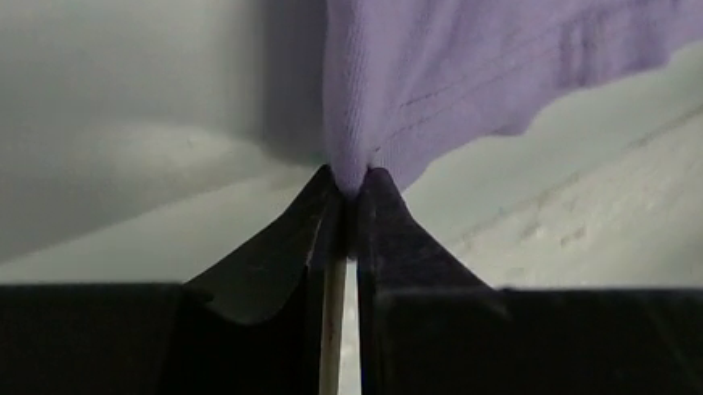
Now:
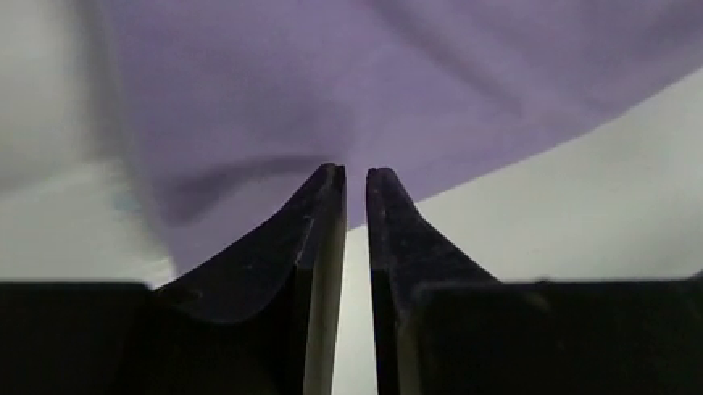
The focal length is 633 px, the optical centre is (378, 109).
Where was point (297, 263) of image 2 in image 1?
on the gripper
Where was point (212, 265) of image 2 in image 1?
on the gripper
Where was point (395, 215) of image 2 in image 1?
on the gripper
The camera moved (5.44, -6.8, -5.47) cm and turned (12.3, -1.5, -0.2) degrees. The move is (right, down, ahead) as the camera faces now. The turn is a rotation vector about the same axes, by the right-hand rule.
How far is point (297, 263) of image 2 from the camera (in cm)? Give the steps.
In image 1: it moves with the camera, so can't triangulate
Estimated depth ≈ 8.7 cm
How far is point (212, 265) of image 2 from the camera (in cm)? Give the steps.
In image 1: it moves with the camera, so can't triangulate
Estimated depth ≈ 8.7 cm
